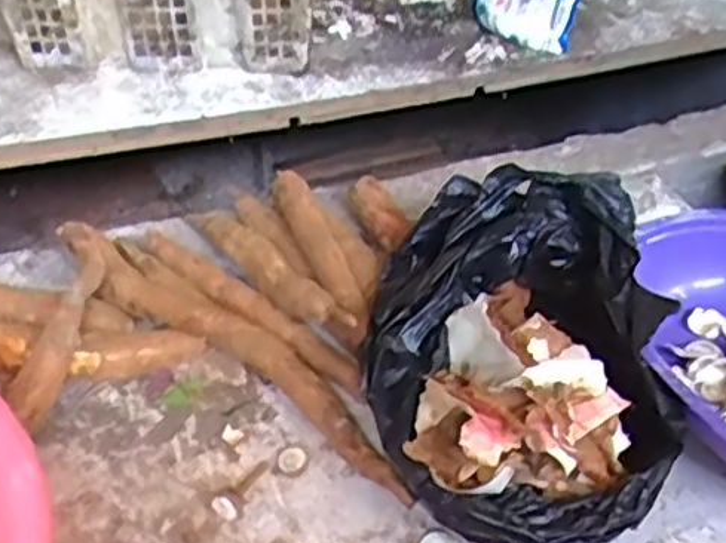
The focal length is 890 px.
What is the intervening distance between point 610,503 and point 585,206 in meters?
0.241

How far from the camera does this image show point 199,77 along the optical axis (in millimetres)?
962

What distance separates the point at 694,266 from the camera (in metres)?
0.753

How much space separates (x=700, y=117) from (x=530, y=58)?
20.2 cm

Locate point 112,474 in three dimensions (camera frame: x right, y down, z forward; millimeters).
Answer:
(-175, 142, 631)

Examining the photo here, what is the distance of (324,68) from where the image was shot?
0.981m

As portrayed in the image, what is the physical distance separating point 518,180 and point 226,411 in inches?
11.13

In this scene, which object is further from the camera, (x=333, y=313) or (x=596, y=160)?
(x=596, y=160)

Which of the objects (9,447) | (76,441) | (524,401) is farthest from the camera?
(76,441)

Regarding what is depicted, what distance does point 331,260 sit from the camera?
2.370 ft

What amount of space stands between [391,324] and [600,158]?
15.07 inches

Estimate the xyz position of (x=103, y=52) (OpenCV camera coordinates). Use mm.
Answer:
(-267, -225, 952)

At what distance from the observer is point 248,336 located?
0.677 m

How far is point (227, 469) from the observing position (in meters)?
0.637

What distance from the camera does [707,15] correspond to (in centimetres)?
104.6

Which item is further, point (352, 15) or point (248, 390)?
point (352, 15)

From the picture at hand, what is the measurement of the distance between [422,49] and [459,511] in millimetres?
630

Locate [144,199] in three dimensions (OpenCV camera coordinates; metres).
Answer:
(-0.396, -0.130, 1.661)

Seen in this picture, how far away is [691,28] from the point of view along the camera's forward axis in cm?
104.6

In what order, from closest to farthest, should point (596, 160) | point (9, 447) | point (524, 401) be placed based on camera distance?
point (9, 447) < point (524, 401) < point (596, 160)

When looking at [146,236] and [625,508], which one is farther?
[146,236]

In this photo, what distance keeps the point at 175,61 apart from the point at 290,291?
0.375 m

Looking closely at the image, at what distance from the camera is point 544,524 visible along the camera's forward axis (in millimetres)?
537
